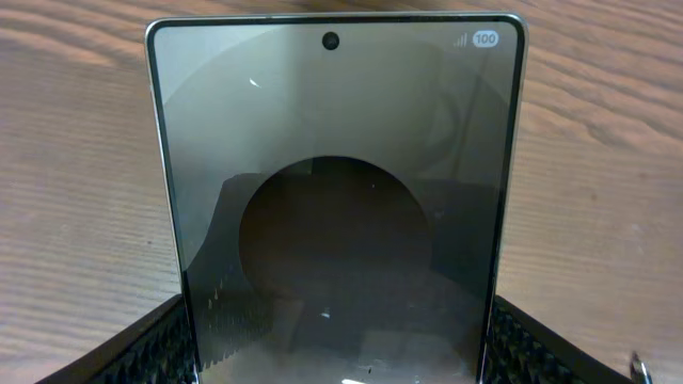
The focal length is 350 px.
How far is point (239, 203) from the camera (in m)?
0.080
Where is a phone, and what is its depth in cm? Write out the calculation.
Pixel: (337, 115)
Opposite edges: (169, 198), (505, 198)
Size in pixels = 505 - 169 = 336 px
Physical size: about 7.8 cm
Depth = focal length * physical size / size in pixels = 350 * 7.8 / 336 = 8.1 cm
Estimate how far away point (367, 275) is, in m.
0.084
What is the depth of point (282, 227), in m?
0.082
